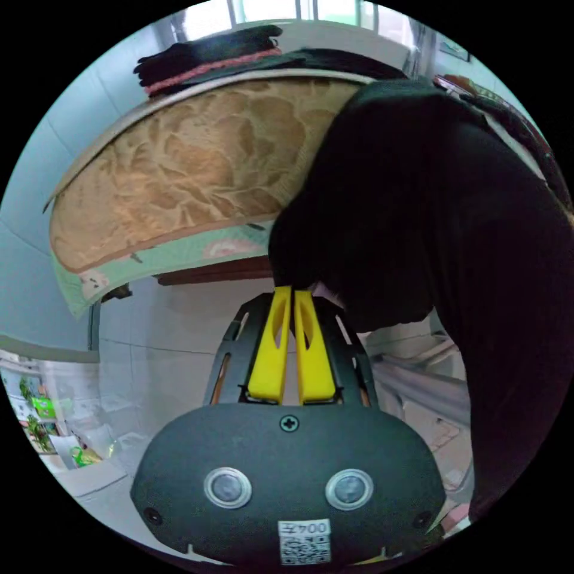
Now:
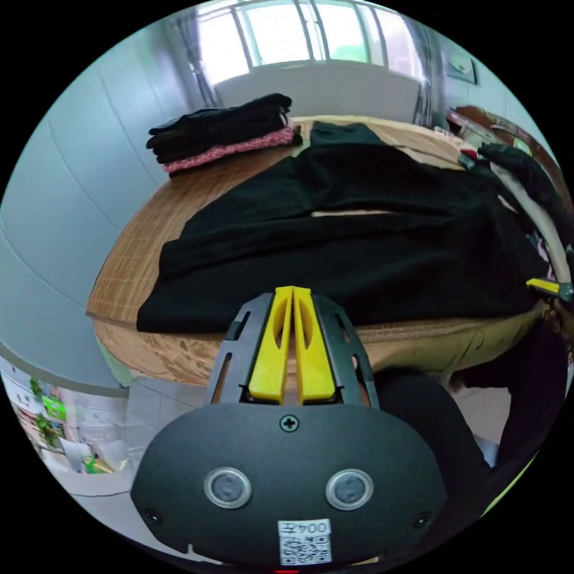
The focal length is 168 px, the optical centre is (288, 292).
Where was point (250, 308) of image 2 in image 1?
moved
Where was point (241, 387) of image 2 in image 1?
on the gripper
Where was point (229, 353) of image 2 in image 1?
on the gripper
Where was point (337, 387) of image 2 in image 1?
on the gripper
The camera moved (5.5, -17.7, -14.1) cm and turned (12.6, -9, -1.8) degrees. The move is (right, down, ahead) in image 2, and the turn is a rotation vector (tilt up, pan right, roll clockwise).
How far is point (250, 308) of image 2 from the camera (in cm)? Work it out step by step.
In image 1: it moved, so can't triangulate
Estimated depth ≈ 9.9 cm
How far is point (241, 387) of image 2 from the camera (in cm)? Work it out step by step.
In image 1: it moves with the camera, so can't triangulate
Estimated depth ≈ 6.2 cm
